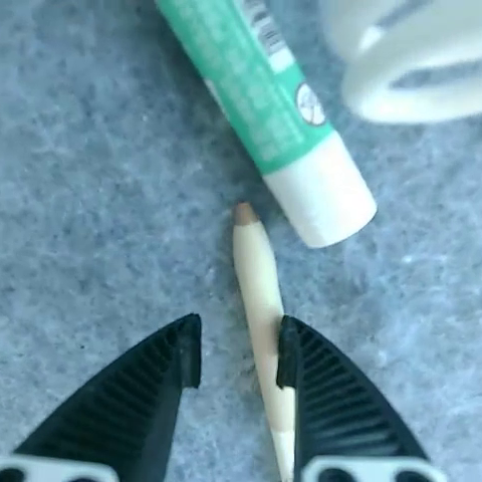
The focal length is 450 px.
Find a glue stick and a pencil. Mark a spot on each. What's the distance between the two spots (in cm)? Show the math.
Glue stick: pixel (232, 39), depth ~ 9.1 cm
Pencil: pixel (254, 260), depth ~ 11.9 cm
Offset in the image plane ~ 4.6 cm
Depth offset = 11.9 - 9.1 = 2.8 cm
Total distance = sqrt(offset in the image plane**2 + depth offset**2) = sqrt(4.6**2 + 2.8**2) = 5.4 cm
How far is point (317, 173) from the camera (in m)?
0.099
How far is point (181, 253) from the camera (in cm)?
12.3
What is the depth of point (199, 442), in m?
0.142
